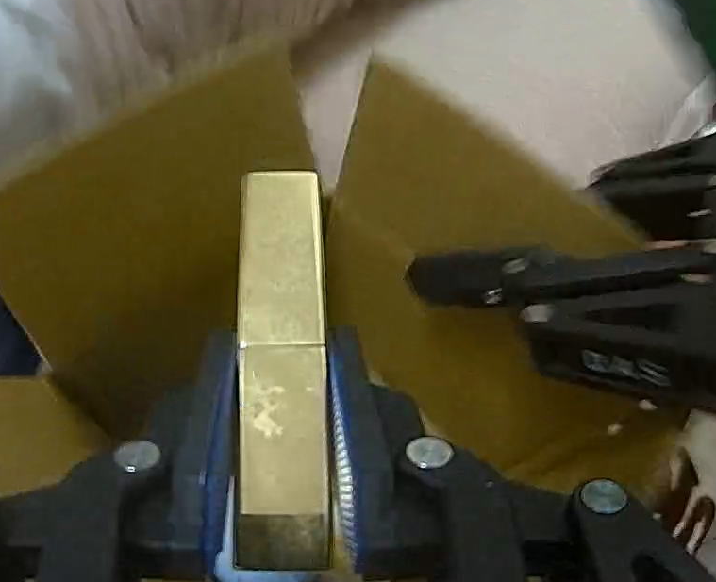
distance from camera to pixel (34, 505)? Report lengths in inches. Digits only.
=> 2.7
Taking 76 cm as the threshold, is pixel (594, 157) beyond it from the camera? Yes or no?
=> no
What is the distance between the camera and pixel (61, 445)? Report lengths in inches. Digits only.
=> 6.2
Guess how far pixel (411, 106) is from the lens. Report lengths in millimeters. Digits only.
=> 193
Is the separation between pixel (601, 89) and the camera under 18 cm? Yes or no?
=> no
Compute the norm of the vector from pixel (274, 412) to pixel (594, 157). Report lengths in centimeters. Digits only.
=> 27.6
